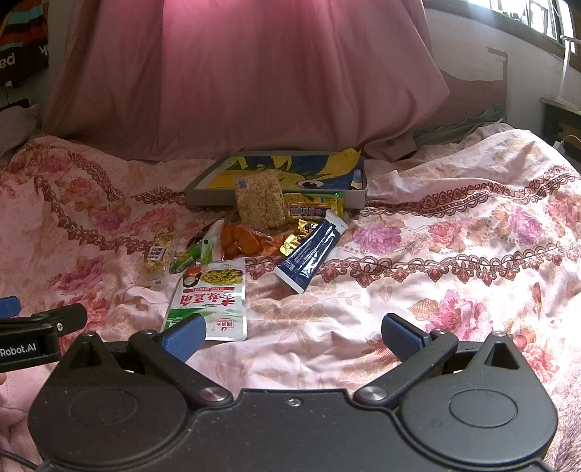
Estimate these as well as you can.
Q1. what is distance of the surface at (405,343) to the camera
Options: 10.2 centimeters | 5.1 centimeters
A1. 10.2 centimeters

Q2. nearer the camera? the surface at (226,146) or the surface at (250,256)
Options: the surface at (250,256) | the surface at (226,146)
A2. the surface at (250,256)

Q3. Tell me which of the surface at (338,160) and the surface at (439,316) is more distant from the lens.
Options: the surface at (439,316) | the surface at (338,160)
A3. the surface at (338,160)

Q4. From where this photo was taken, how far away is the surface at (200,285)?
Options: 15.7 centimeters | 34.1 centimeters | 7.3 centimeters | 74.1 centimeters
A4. 34.1 centimeters

